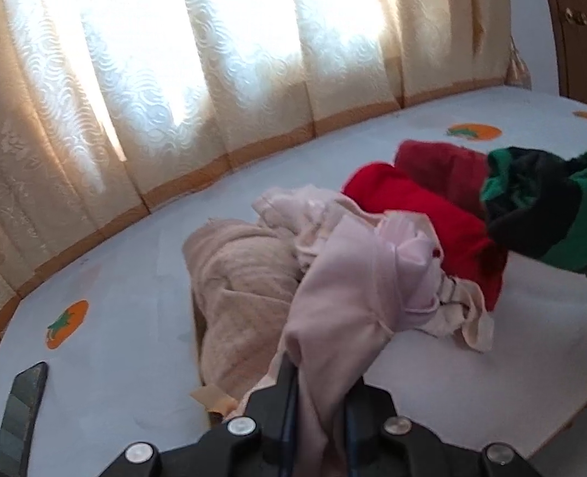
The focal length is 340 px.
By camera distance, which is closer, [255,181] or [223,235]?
[223,235]

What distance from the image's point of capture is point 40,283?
500 millimetres

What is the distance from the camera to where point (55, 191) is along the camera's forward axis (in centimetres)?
44.3

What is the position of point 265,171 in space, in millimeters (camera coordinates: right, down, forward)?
(-43, -102, 506)

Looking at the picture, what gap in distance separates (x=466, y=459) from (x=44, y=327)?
494mm

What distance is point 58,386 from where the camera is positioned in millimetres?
250

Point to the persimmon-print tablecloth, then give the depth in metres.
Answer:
[121,341], 0.274 metres

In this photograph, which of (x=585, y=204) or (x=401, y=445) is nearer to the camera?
(x=401, y=445)

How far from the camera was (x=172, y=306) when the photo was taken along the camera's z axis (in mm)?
293

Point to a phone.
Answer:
(20,429)

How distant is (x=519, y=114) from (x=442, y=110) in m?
0.143

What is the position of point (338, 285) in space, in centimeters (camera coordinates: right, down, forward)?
(1.3, 1.4, 9.8)

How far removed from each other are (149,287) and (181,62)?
33.0cm

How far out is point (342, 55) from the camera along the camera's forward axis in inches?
19.83

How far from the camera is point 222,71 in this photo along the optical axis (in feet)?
1.502

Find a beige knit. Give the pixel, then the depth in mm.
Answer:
(236, 280), 183 mm

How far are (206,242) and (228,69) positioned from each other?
35.5 cm

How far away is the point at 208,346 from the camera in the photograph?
0.176 metres

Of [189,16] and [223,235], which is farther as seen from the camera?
[189,16]

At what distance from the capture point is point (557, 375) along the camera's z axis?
0.126m
